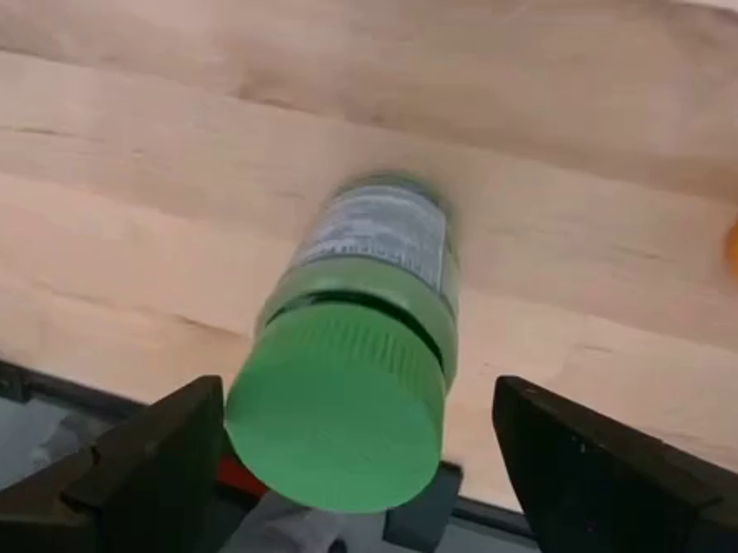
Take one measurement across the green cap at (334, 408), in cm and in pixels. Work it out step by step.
Physical size ≈ 4.4 cm
Endpoints: (328, 509), (342, 303)
Size in pixels = √((342 - 328)² + (509 - 303)²) = 206 px
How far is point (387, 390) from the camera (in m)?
0.101
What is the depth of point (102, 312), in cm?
24.0
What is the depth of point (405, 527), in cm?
24.8
